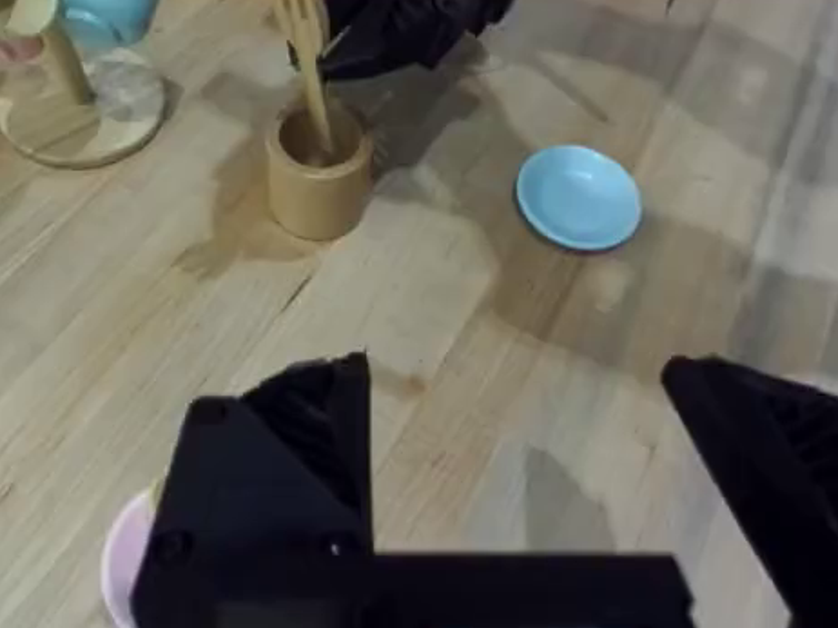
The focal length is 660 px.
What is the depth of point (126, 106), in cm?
41.3
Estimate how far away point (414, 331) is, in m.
0.371
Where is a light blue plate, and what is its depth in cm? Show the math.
Location: (577, 191)
Endpoints: (517, 197), (639, 197)
Size in pixels = 639 − 517 = 122 px
True size ≈ 7.9 cm
Depth = focal length × true size ÷ size in pixels = 660 × 7.9 ÷ 122 = 42.7 cm
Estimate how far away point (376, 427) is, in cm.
34.3
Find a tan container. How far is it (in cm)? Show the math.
Location: (320, 191)
Endpoints: (269, 172), (370, 172)
Size in pixels = 370 − 269 = 101 px
True size ≈ 5.5 cm
Depth = focal length × true size ÷ size in pixels = 660 × 5.5 ÷ 101 = 35.9 cm
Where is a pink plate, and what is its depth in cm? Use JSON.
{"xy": [126, 545], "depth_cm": 29.9}
